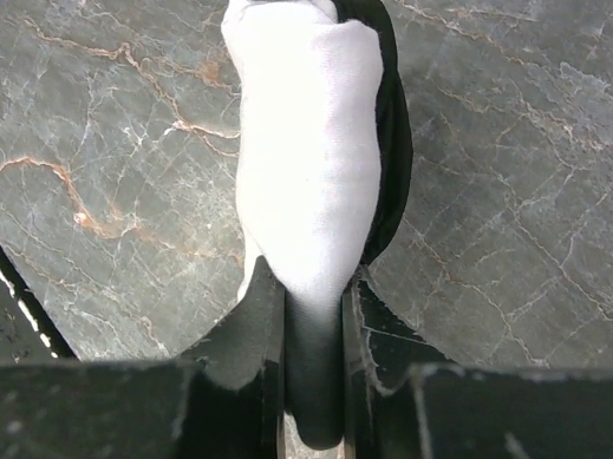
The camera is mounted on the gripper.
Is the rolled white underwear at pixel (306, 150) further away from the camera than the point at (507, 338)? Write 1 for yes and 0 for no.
0
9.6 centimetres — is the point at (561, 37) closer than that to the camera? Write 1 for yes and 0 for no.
0
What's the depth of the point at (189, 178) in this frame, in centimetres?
Approximately 23 centimetres
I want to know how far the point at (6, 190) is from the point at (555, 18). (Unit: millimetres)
Approximately 264 millimetres
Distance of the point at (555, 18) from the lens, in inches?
Approximately 8 inches
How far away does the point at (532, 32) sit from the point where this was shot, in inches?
Approximately 8 inches
